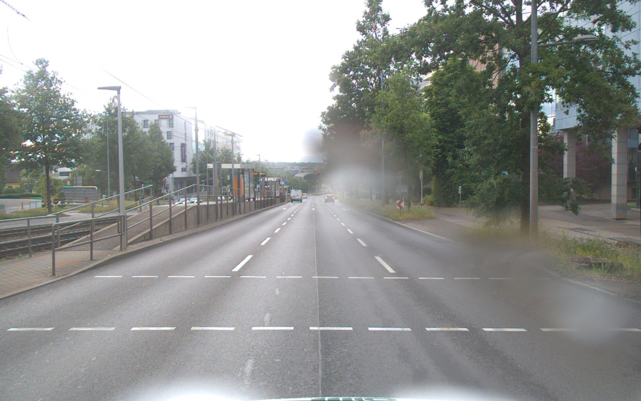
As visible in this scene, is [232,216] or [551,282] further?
[232,216]

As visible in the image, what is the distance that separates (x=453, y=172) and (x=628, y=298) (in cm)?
4045

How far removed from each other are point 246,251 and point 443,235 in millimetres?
9401

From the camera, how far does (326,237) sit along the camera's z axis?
20.5 metres

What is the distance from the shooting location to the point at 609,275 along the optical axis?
35.2 feet

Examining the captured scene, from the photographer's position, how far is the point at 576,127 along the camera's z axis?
1557 centimetres

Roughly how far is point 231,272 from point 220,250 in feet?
14.8

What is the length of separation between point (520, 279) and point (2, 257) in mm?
13067

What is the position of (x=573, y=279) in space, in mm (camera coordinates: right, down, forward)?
(4767, 1510, 10387)

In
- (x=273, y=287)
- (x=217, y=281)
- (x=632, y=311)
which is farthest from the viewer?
(x=217, y=281)

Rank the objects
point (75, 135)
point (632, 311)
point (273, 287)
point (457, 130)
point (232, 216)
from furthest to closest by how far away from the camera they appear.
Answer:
point (75, 135), point (457, 130), point (232, 216), point (273, 287), point (632, 311)

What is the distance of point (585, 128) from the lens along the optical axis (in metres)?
15.1

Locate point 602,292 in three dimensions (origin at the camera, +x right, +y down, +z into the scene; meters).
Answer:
(4.63, 1.52, 9.03)

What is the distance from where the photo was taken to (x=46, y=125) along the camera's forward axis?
49.8 metres

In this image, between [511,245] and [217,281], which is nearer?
[217,281]

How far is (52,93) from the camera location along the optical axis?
51.4m

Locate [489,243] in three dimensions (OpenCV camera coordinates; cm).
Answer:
(484, 131, 1593)

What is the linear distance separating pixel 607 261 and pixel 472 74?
622cm

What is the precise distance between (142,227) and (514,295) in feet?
43.3

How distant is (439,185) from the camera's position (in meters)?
51.5

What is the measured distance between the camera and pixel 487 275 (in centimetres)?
1082

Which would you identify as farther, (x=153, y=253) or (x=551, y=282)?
(x=153, y=253)

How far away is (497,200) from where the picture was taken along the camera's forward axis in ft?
50.9
